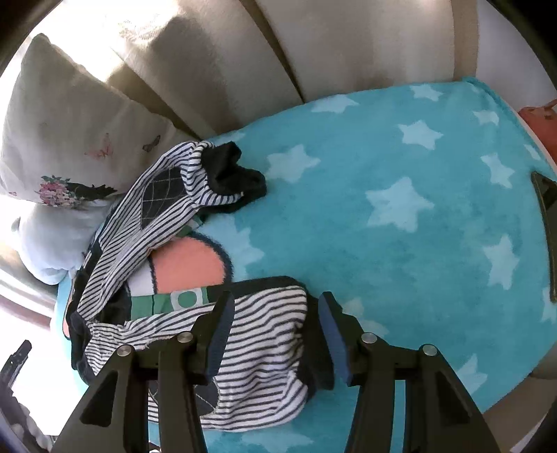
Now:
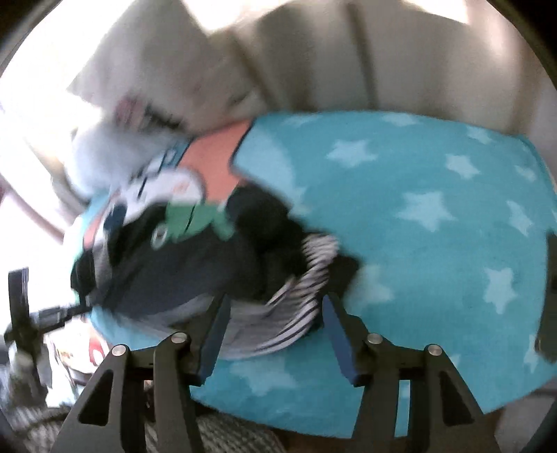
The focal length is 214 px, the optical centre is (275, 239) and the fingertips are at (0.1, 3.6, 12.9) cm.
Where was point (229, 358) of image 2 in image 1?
[237, 431]
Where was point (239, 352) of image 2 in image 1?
[244, 427]
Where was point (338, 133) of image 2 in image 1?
[269, 145]
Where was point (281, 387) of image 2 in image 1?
[299, 445]
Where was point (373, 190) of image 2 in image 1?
[327, 203]
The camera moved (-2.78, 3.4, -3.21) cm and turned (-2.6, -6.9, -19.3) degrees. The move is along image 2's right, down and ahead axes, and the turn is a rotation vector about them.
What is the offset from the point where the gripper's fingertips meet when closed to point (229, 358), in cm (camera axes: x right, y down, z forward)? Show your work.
Same point in image 1: (237, 431)
Lens distortion: too large to triangulate
Depth by eye ≈ 17.5 cm
Right of the camera ≈ -4.3 cm
Down from the camera ≈ 11.1 cm
From the fingertips = (right, down, depth) - fingertips = (-4.3, 11.1, 17.5) - (0.1, 3.6, 12.9) = (-4.4, 7.5, 4.6) cm
Between the fingers? no
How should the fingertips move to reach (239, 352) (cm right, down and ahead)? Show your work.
Same point in image 1: (244, 427)
Lens distortion: too large to triangulate
Depth by eye ≈ 16.9 cm
Right of the camera ≈ -3.2 cm
Down from the camera ≈ 10.0 cm
From the fingertips = (right, down, depth) - fingertips = (-3.2, 10.0, 16.9) - (0.1, 3.6, 12.9) = (-3.3, 6.4, 4.0) cm
Between the fingers? no
